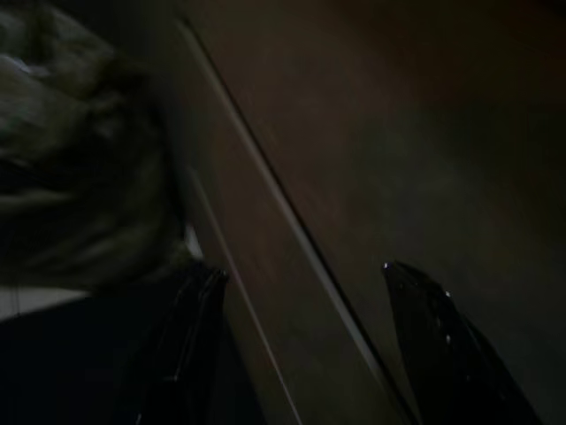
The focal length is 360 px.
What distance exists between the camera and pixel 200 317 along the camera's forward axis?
8.3cm

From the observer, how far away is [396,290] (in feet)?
0.33

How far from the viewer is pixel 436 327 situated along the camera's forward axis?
79 mm

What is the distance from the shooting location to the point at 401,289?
0.322ft

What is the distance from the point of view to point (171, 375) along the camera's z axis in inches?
2.59

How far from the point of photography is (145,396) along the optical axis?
6.4 centimetres

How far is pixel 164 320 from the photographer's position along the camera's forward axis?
84mm
